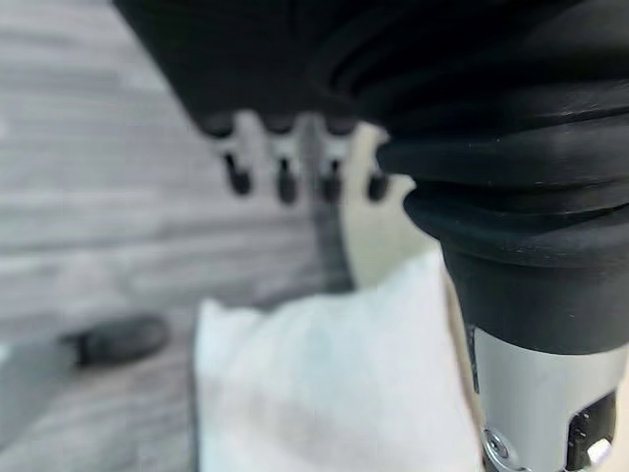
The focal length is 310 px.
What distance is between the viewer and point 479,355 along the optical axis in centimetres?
8.9

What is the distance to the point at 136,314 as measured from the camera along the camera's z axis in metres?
0.53

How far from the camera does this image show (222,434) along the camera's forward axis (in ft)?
1.45

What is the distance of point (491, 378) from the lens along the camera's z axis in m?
0.09

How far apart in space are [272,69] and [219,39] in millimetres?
14

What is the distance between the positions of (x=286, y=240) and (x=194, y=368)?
1.001 feet

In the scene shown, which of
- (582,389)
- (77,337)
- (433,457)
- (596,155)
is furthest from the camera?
(77,337)

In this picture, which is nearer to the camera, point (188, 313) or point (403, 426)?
point (403, 426)

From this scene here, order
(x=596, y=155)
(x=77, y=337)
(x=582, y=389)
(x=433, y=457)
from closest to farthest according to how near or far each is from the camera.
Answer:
(x=596, y=155) → (x=582, y=389) → (x=433, y=457) → (x=77, y=337)

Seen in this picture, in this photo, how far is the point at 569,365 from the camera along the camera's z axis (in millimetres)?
73

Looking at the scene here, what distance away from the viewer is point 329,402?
14.36 inches

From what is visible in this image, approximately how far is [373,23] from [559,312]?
0.07m

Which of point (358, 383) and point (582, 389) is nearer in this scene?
point (582, 389)

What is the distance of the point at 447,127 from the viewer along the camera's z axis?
0.06 meters

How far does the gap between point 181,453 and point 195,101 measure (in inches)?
22.57

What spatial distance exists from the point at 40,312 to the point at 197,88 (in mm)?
589

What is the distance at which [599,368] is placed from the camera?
0.07 meters

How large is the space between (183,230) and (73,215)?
176 millimetres

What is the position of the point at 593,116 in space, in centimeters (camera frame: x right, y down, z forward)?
(4.6, -2.3, 5.2)

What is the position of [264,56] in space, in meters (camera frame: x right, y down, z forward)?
(-0.013, -0.046, 0.072)

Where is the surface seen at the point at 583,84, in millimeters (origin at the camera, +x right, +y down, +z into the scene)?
(43, -28, 50)

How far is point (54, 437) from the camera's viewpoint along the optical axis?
444 millimetres

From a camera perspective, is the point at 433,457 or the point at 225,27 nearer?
the point at 225,27
